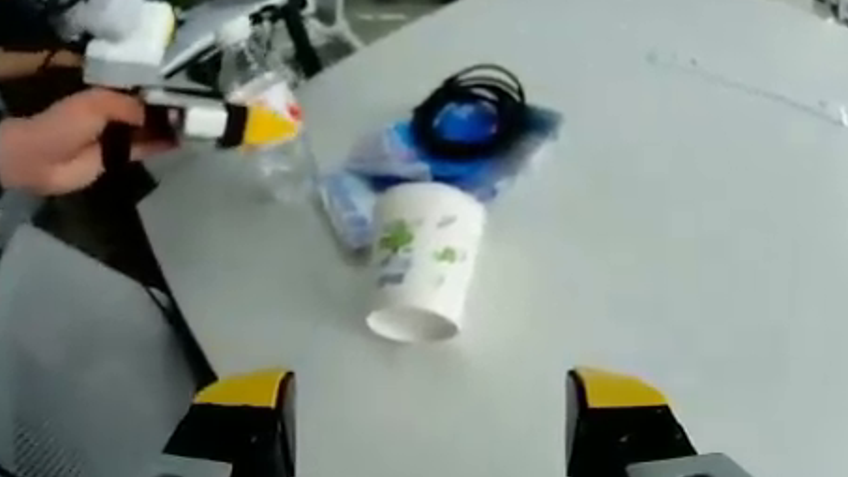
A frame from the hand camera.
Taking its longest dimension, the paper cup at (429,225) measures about 95 millimetres.
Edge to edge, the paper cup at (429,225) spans 58 millimetres.
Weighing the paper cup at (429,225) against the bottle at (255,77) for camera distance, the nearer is the paper cup.
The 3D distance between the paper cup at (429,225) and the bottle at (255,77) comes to 197 millimetres.
